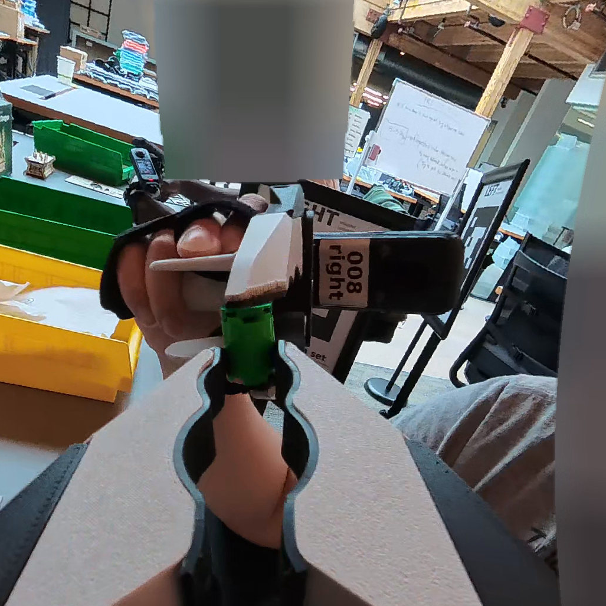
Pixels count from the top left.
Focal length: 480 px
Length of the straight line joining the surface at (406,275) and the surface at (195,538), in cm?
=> Around 22.8 cm, point to point.
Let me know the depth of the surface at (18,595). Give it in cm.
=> Its depth is about 5.6 cm.
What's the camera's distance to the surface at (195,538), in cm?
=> Around 6.8 cm.
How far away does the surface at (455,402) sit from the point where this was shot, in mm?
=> About 459 mm.
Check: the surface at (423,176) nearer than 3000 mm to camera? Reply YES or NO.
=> NO.
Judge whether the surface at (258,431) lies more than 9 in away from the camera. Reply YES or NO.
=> YES.
